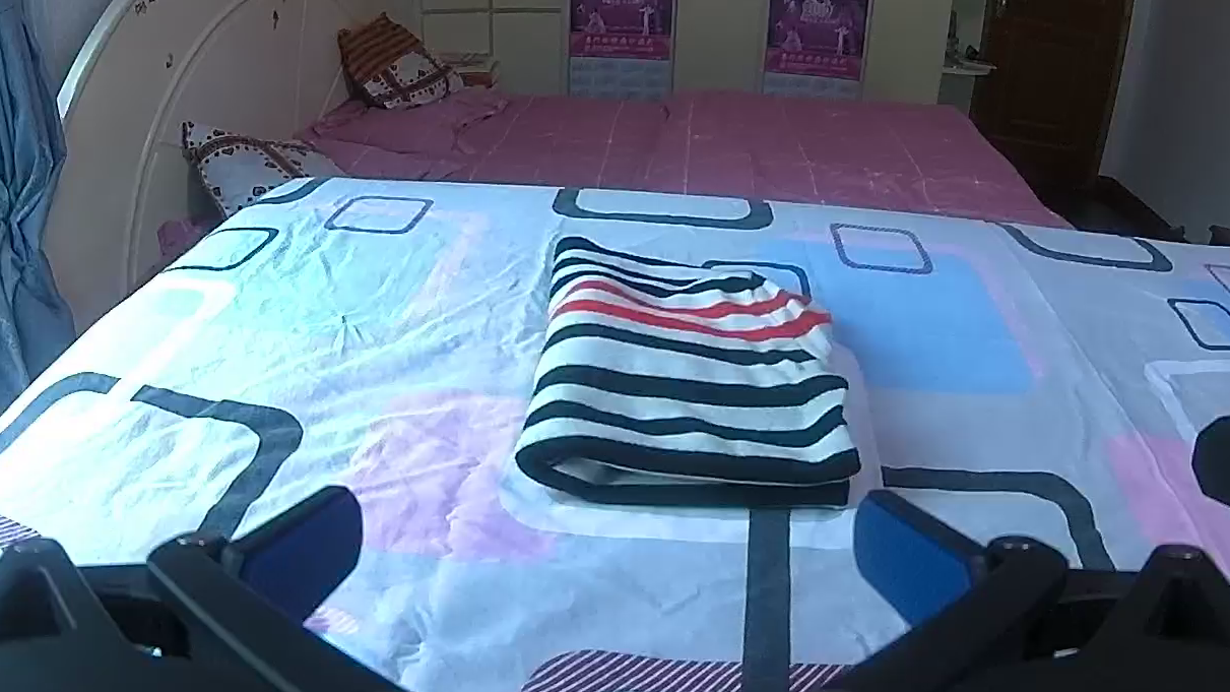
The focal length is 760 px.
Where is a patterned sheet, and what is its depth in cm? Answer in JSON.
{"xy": [224, 359], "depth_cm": 53.3}
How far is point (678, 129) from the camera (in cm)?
186.3
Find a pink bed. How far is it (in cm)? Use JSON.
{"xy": [732, 145], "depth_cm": 173.1}
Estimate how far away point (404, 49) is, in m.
1.973
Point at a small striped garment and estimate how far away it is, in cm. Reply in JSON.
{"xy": [692, 384], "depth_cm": 48.9}
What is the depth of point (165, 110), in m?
1.122
